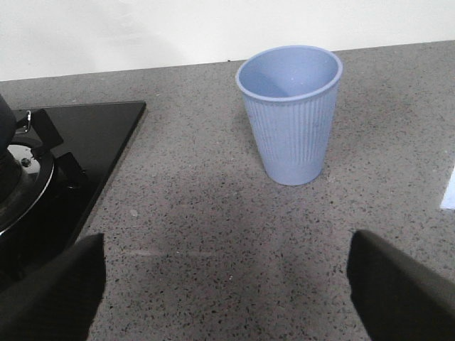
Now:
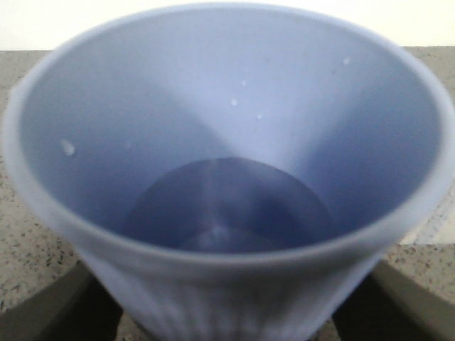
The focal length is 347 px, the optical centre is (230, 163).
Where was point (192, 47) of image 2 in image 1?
[278, 59]
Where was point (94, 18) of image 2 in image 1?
[220, 40]
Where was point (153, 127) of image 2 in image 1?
[264, 88]
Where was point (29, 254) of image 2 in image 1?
[210, 151]
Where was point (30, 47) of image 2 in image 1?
[184, 60]
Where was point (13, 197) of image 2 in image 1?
[197, 131]
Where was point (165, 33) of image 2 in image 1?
[269, 55]
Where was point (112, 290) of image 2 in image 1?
[260, 123]
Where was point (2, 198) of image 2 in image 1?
[193, 132]
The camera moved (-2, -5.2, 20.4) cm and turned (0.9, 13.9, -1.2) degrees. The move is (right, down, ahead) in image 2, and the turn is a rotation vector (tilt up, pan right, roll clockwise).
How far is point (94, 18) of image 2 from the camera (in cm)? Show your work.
Match in image 1: (220, 40)
Lens distortion: small
Without the rotation = (220, 40) rotated by (-0.9, -13.9, 1.2) degrees = (136, 41)
Shift in x = 136 - 94 = 42 px
Pixels from centre = 136 - 230 = -94 px
Depth = (focal length · move right - pixels from centre · move ahead) / shift = (347 · (-2) - (-94) · 20.4) / 42 = (-694 - (-1917.6)) / 42 = 1223.6 / 42 = 29.1 cm
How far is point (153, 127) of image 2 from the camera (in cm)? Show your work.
Match in image 1: (264, 88)
Lens distortion: small
Without the rotation = (264, 88) rotated by (-0.9, -13.9, 1.2) degrees = (181, 93)
Shift in y = 93 - 127 = -34 px
Pixels from centre = 93 - 163 = -70 px
Depth = (focal length · move down - pixels from centre · move ahead) / shift = (347 · (-5.2) - (-70) · 20.4) / (-34) = (-1804.4 - (-1428)) / (-34) = -376.4 / (-34) = 11.1 cm
